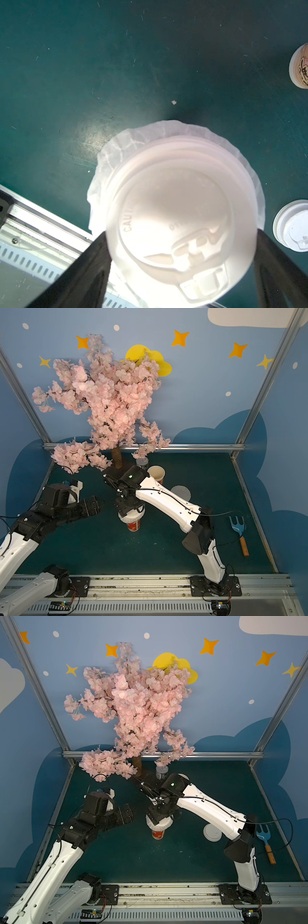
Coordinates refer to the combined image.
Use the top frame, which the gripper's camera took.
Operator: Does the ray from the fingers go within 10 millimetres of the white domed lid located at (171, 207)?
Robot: no
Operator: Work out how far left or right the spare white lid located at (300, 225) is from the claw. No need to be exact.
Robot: 215 millimetres right
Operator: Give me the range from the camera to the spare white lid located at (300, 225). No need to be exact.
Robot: about 303 millimetres
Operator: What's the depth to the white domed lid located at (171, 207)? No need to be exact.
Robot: about 88 millimetres
